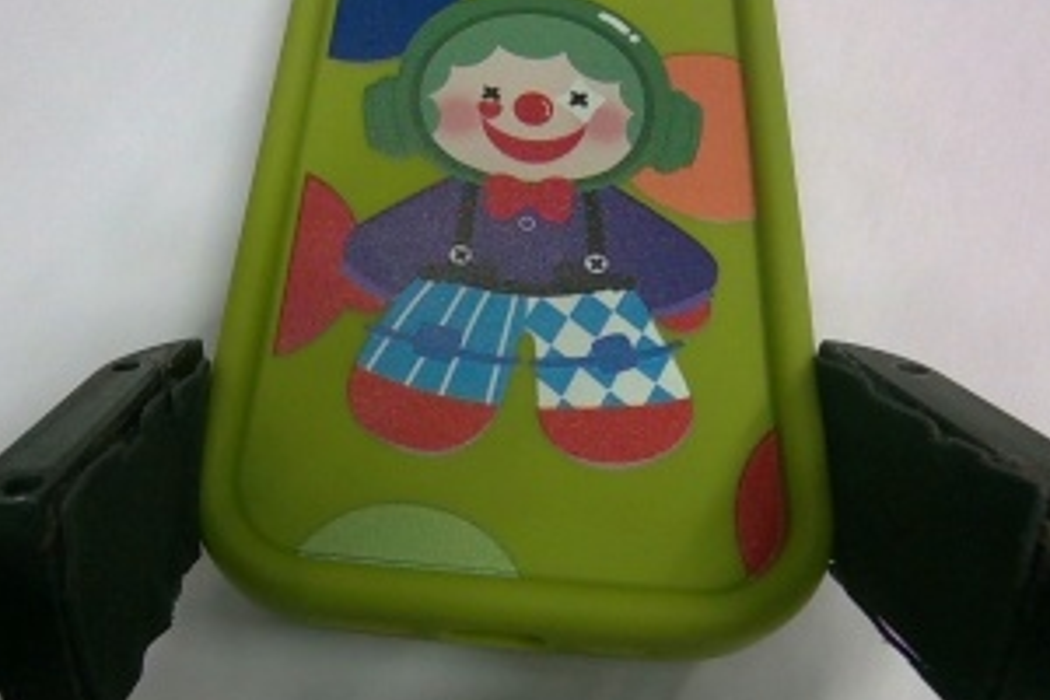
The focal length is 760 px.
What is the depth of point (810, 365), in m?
0.09
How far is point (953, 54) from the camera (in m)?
0.13
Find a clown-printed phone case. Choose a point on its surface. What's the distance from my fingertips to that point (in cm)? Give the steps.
Where the fingertips would meet: pixel (499, 412), depth ≈ 11.4 cm
Clown-printed phone case: pixel (512, 456), depth ≈ 8.5 cm
Ahead = object depth - fingertip depth = 8.5 - 11.4 = -2.9 cm
Right of the fingertips ≈ -0.1 cm
Down from the fingertips ≈ 0.3 cm
Distance = √(ahead² + right² + down²) = √((-2.9)² + (-0.1)² + 0.3²) = 2.9 cm
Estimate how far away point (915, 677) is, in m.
0.10
